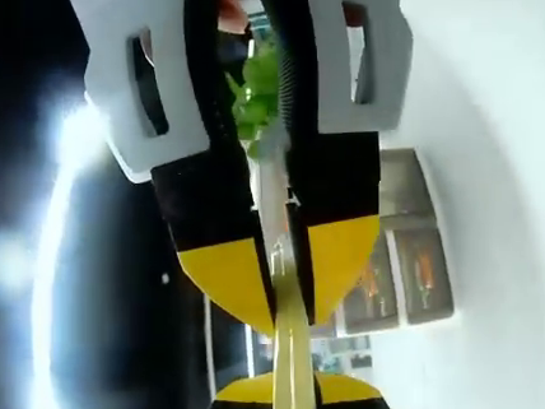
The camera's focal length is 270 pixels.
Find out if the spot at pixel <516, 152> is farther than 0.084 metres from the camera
Yep
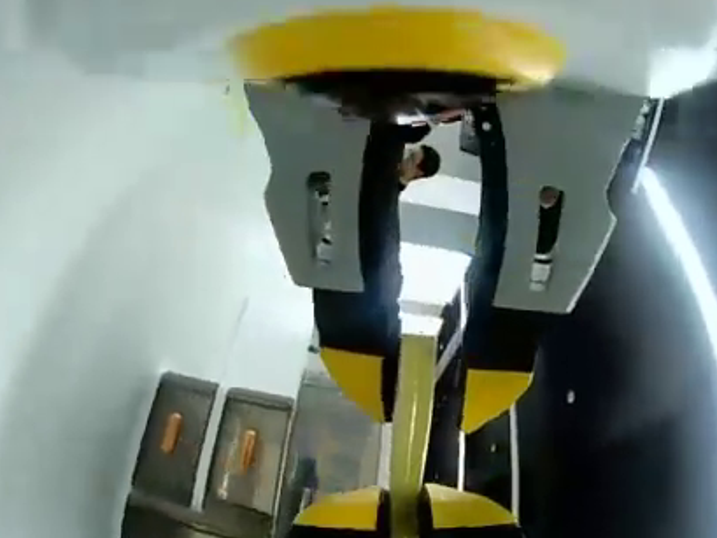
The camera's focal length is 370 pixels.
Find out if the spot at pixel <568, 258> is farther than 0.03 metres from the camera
Yep
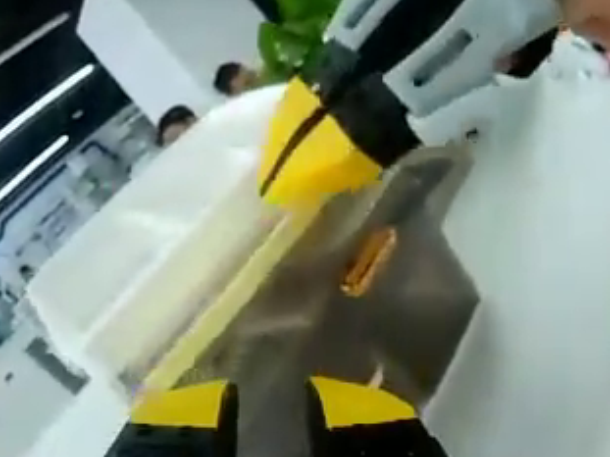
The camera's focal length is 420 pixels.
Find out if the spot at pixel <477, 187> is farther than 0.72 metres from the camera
Nope
